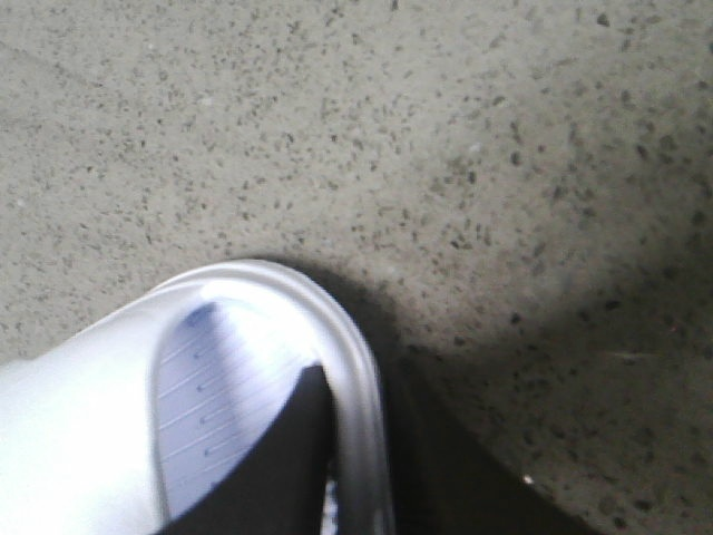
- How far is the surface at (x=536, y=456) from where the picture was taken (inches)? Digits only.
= 4.5
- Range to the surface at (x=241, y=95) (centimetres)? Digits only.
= 17.3
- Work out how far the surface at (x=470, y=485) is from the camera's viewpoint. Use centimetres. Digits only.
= 7.0
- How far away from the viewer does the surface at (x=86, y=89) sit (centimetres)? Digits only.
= 21.9
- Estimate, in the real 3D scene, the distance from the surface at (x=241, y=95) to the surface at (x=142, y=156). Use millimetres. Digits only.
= 48
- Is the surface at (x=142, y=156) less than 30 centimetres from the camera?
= Yep
